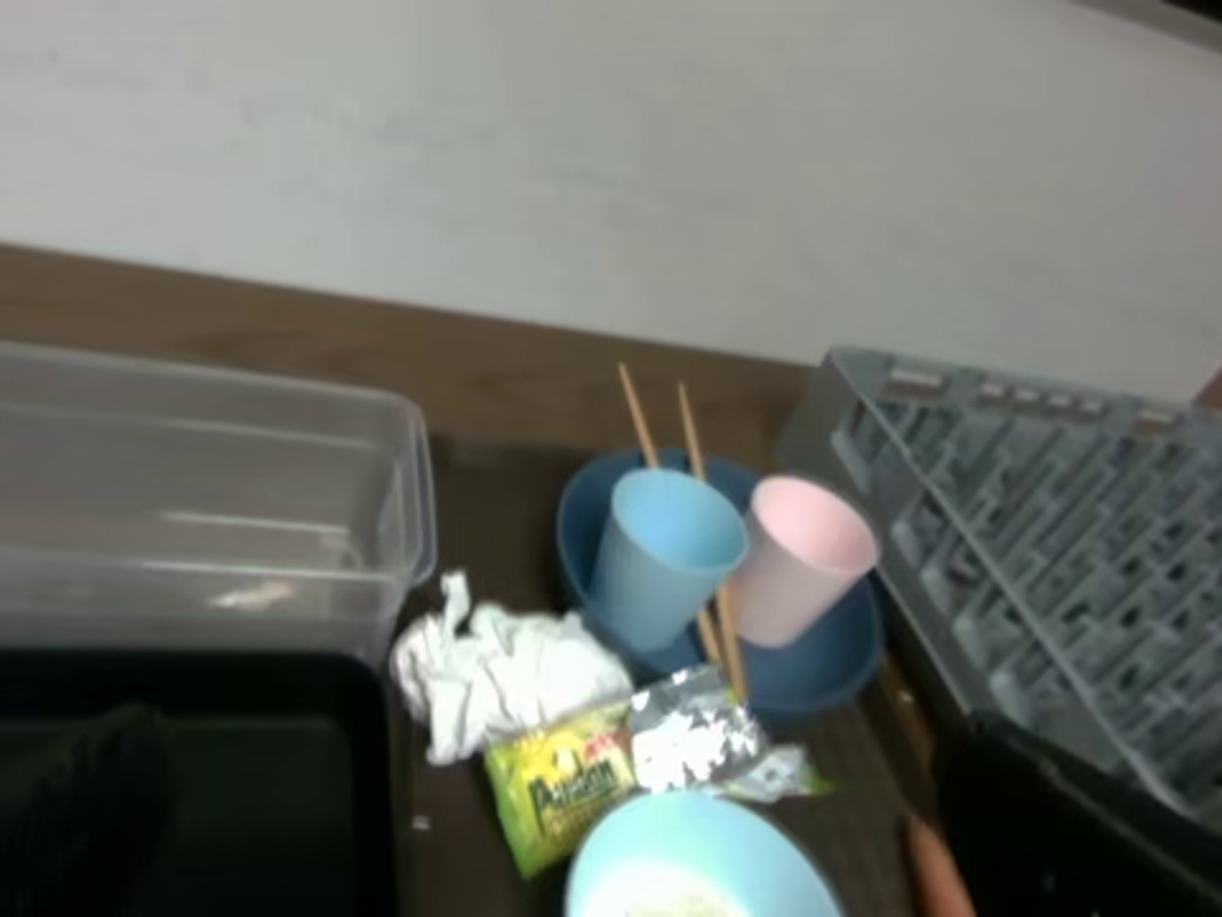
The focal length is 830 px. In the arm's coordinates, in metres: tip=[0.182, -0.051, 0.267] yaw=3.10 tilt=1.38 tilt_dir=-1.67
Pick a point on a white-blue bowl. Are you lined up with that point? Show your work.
White-blue bowl: pixel (678, 836)
Where the gripper would land, going straight down: below the picture
Offset right in the picture ≈ 0.131 m
Offset up in the picture ≈ 0.134 m
Picture right, in the arm's axes = (cos(yaw), sin(yaw)) = (cos(3.10), sin(3.10)) = (-0.999, 0.042)
Picture up, in the arm's axes = (-sin(yaw), cos(yaw)) = (-0.042, -0.999)
Move = offset right × picture right + offset up × picture up = 0.131 × (-0.999, 0.042) + 0.134 × (-0.042, -0.999) = (-0.136, -0.128) m
Target = tip + move = (0.182, -0.051) + (-0.136, -0.128) = (0.046, -0.179) m
Length of the move = √((-0.136)² + (-0.128)²) = 0.187 m
Lined up (within 0.02 m)? 0.187 ≥ 0.02, so no
